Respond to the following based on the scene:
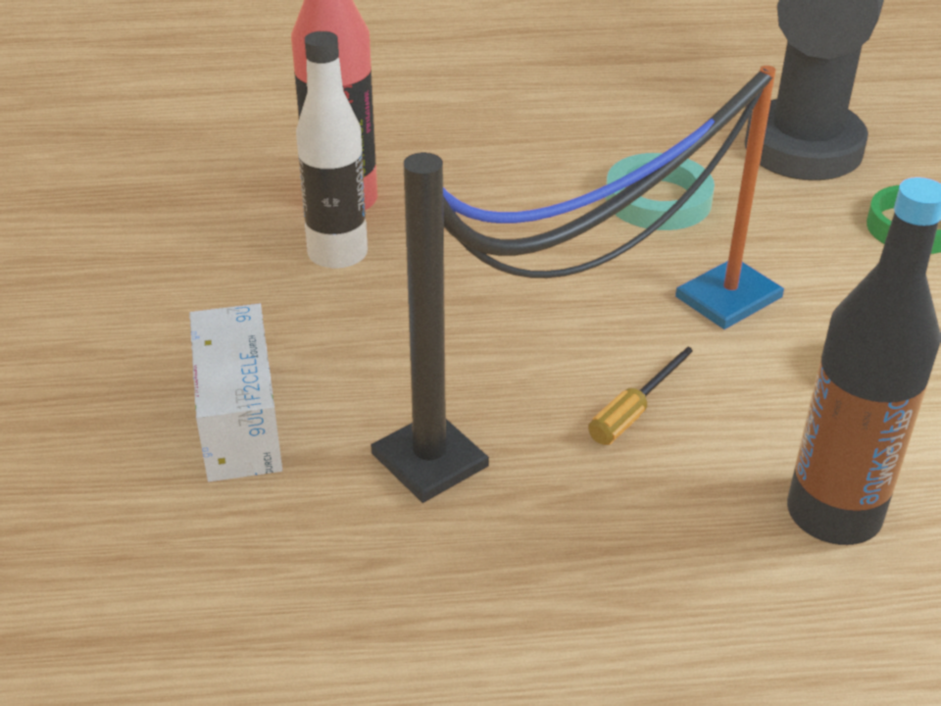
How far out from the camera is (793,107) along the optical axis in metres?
1.366

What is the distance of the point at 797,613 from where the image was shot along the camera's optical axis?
93.9cm

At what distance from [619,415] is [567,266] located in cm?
24.4

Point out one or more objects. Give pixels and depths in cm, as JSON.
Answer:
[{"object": "bottle", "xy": [870, 382], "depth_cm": 88.4}]

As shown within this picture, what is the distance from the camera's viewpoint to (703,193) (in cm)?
132.1

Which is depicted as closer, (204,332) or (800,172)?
(204,332)

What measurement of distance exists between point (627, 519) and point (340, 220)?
41.9 cm

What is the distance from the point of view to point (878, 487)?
0.950m

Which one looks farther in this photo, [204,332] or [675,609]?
[204,332]

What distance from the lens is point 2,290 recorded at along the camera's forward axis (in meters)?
1.229

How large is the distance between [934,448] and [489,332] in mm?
401

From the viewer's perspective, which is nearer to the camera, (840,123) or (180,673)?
(180,673)

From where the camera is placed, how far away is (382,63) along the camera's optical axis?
1584 mm

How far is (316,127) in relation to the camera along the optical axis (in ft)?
3.823

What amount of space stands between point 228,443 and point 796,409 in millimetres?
484

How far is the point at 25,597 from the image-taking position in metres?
0.947

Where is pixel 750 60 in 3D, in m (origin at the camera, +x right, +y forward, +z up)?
(0.350, 1.594, 0.365)

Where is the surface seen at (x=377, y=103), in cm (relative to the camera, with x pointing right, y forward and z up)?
(-10.9, 150.8, 29.5)
